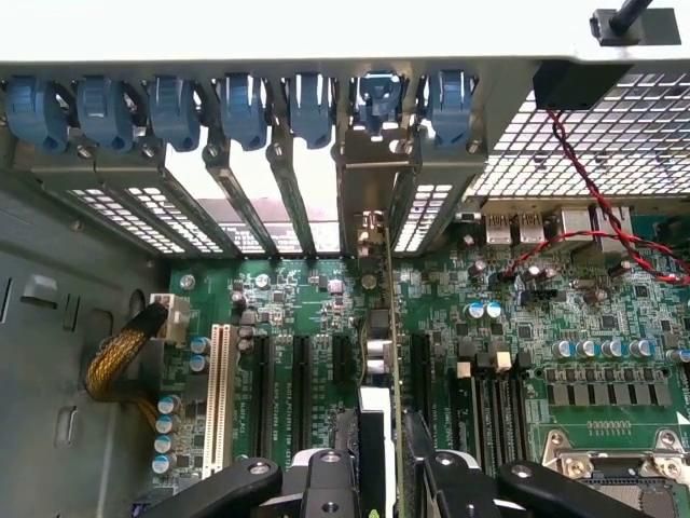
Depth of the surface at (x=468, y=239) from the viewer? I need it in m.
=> About 0.229 m
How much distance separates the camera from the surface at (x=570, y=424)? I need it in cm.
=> About 21.4 cm
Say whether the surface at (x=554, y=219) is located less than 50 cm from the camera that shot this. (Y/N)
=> Y
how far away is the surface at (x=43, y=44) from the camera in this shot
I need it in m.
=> About 0.094 m
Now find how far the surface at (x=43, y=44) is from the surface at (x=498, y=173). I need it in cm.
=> About 16.2 cm
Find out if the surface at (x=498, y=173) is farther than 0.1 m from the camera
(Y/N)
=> Y
